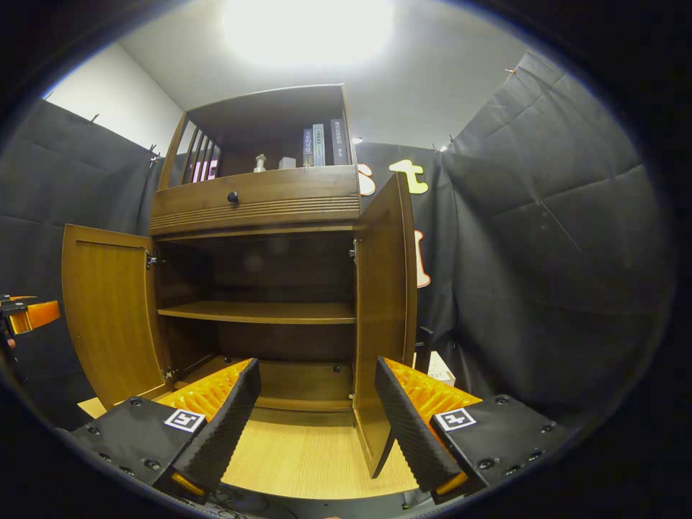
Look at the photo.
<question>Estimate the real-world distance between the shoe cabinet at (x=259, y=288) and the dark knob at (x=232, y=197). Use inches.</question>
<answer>My estimate is 6.7 in.</answer>
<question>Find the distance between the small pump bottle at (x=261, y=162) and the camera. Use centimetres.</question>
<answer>Close to 25.8 cm.</answer>
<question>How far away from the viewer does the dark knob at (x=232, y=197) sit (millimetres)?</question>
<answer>156 mm, roughly.</answer>
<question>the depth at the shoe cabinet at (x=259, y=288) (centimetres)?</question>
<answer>Its depth is about 28.9 cm.</answer>
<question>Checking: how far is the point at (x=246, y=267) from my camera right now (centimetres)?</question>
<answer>Looks like 28.9 cm.</answer>
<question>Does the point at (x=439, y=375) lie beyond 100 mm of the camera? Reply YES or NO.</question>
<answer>YES</answer>
